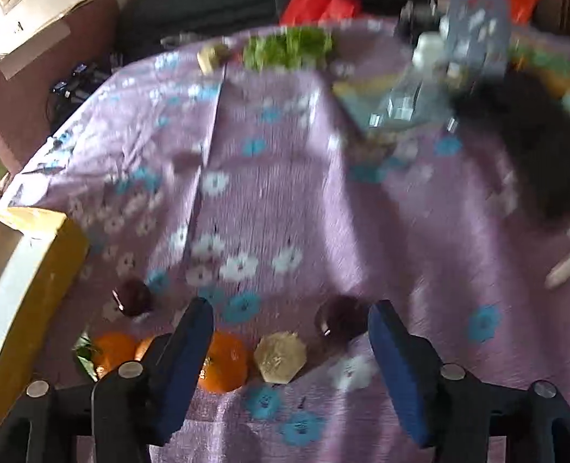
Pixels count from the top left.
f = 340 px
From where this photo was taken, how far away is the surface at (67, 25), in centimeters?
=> ~107.5 cm
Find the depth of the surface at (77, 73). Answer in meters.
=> ~1.161 m
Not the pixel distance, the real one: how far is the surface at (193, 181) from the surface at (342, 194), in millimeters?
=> ~137 mm
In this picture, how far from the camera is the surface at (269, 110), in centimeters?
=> ~34.0 cm
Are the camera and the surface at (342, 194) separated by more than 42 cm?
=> no
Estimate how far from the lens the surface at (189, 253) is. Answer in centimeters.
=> ~24.4 cm
